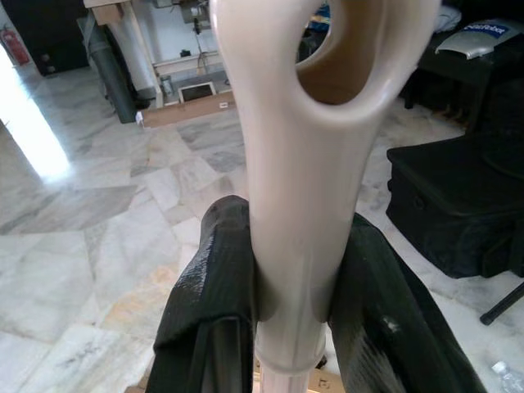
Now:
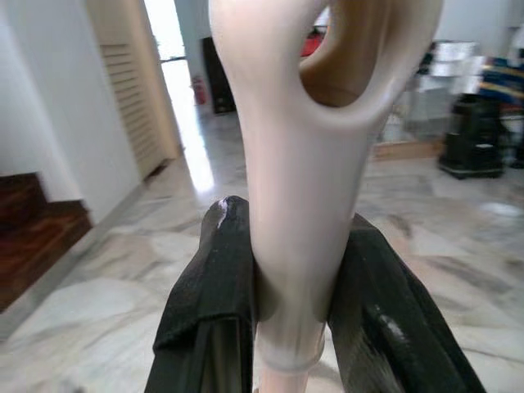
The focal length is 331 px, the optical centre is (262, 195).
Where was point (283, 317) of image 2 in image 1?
on the gripper
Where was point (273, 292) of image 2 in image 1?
on the gripper
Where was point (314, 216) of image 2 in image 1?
moved
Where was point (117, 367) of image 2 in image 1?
out of view
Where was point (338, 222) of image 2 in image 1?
on the gripper
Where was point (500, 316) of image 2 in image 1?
hidden
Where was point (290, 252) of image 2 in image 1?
moved
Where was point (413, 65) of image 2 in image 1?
on the gripper
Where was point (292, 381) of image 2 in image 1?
on the gripper
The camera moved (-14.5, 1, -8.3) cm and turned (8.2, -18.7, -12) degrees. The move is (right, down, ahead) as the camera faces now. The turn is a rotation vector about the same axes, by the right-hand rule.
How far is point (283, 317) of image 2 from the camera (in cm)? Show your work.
Same point in image 1: it moves with the camera, so can't triangulate
Depth by eye ≈ 7.8 cm
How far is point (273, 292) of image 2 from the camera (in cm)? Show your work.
Same point in image 1: it moves with the camera, so can't triangulate
Depth by eye ≈ 7.2 cm
